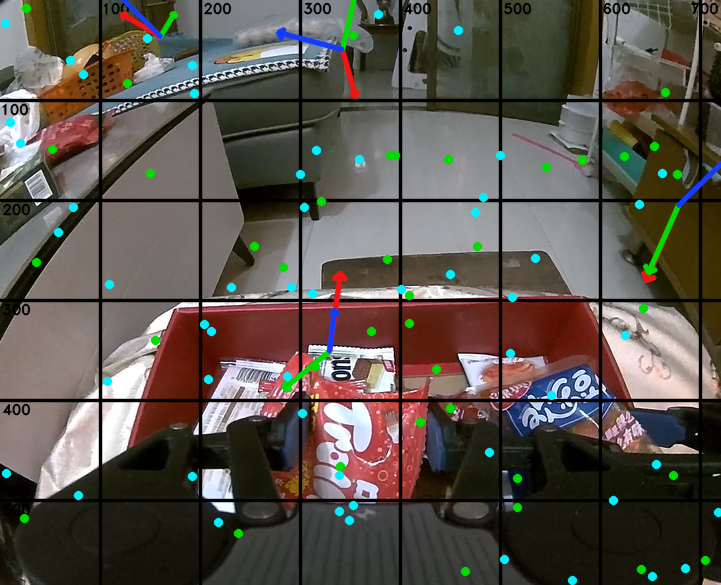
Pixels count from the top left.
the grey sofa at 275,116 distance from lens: 64.4 cm
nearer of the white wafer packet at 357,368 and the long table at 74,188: the white wafer packet
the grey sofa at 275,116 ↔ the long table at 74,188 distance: 46.4 cm
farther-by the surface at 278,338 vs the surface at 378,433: 10.5 cm
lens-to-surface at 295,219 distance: 89.3 cm
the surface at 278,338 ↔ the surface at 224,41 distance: 153.2 cm
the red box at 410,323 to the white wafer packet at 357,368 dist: 4.5 cm
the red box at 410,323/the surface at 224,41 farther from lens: the surface at 224,41
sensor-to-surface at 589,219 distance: 87.8 cm
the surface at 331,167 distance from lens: 109.9 cm
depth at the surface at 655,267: 72.3 cm
